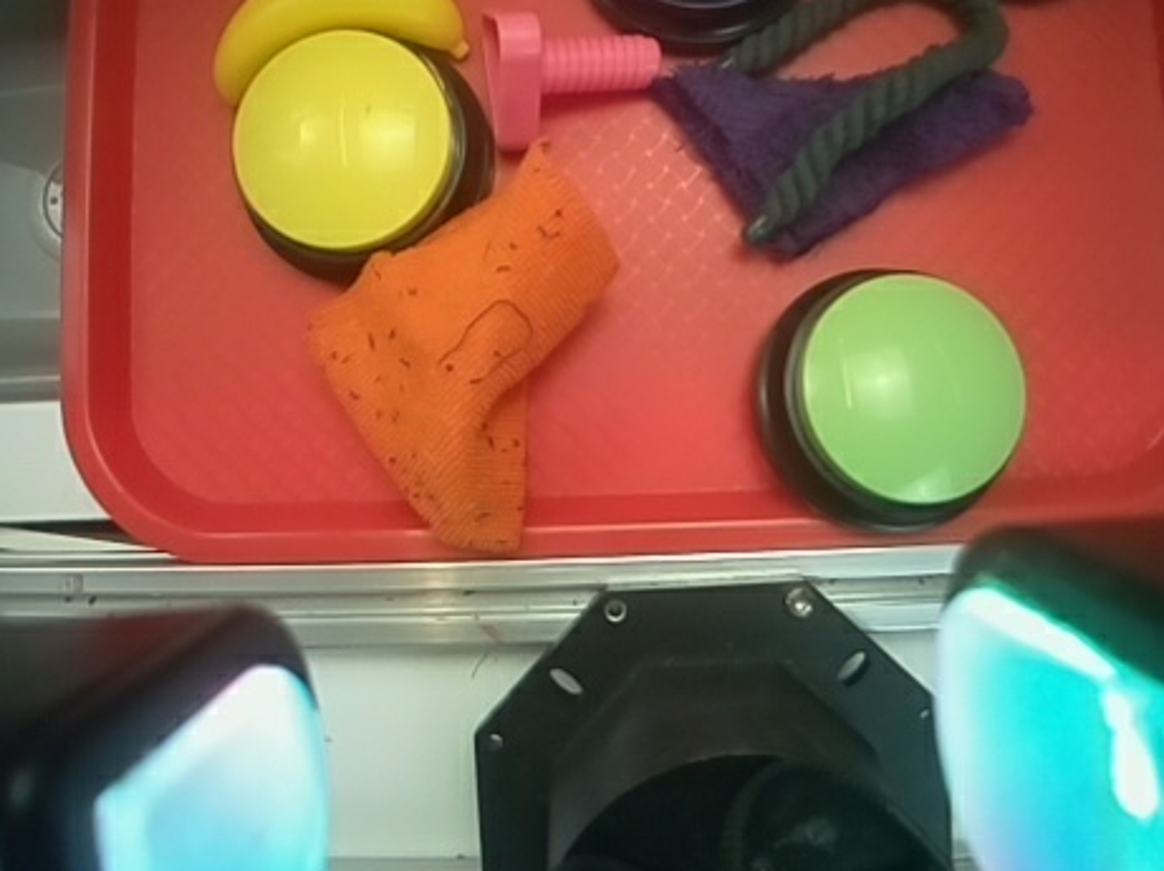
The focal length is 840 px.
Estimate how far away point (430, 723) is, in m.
0.273
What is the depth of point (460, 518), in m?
0.253
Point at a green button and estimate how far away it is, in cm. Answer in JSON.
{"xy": [910, 377], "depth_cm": 24.5}
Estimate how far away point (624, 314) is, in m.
0.286
